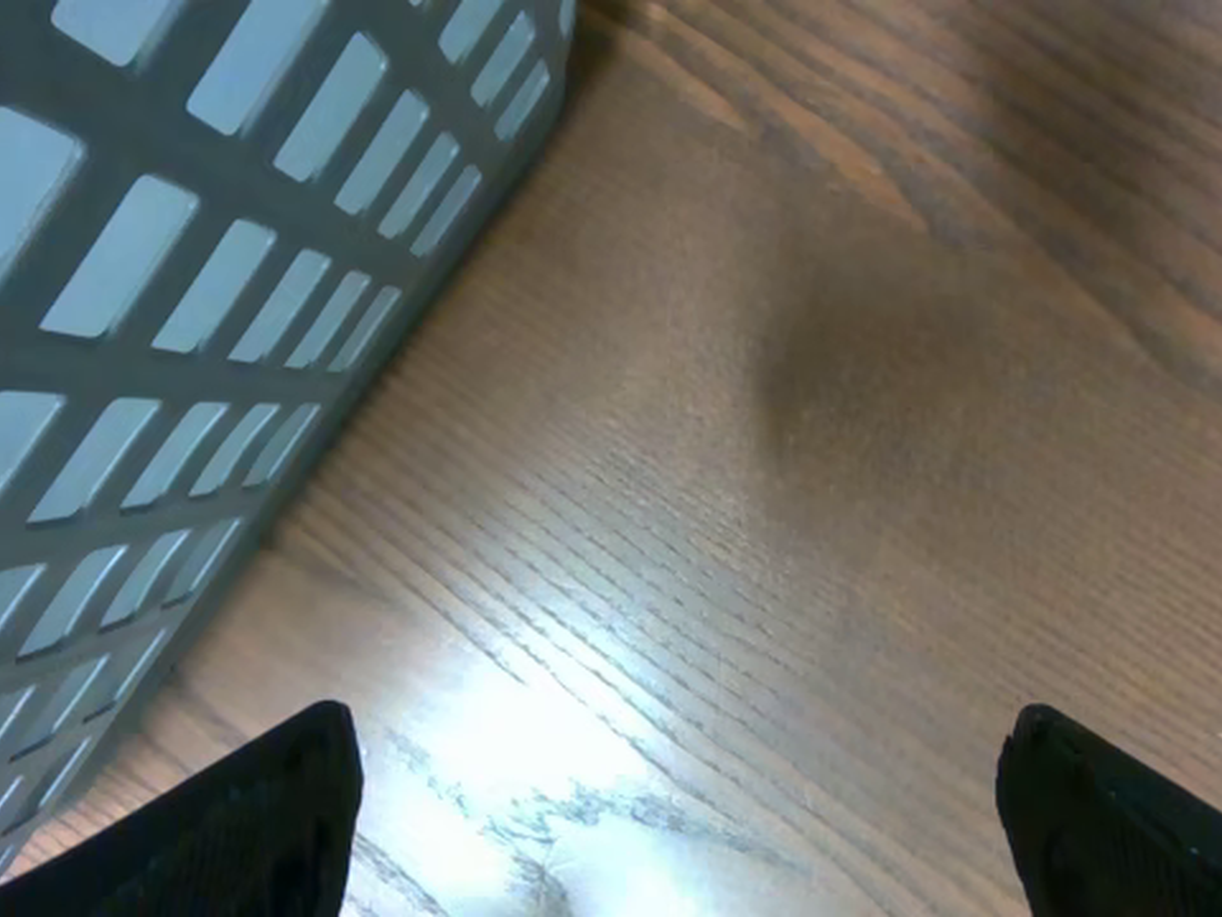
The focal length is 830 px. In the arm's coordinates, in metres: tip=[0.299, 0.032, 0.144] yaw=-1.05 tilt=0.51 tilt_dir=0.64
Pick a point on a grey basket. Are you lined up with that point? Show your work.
Grey basket: at (184, 182)
Spot straight below the gripper: (703, 594)
Error right in the image ≈ -0.071 m
Error up in the image ≈ 0.075 m
Image right, in the arm's axes = (cos(yaw), sin(yaw)) = (cos(-1.05), sin(-1.05)) = (0.498, -0.867)
Image up, in the arm's axes = (-sin(yaw), cos(yaw)) = (0.867, 0.498)
Move = error right × image right + error up × image up = -0.071 × (0.498, -0.867) + 0.075 × (0.867, 0.498) = (0.030, 0.099) m
Goal = tip + move = (0.299, 0.032) + (0.030, 0.099) = (0.329, 0.131) m
Length of the move = √(0.030² + 0.099²) = 0.103 m
Lined up (within 0.02 m)? 0.103 ≥ 0.02, so no
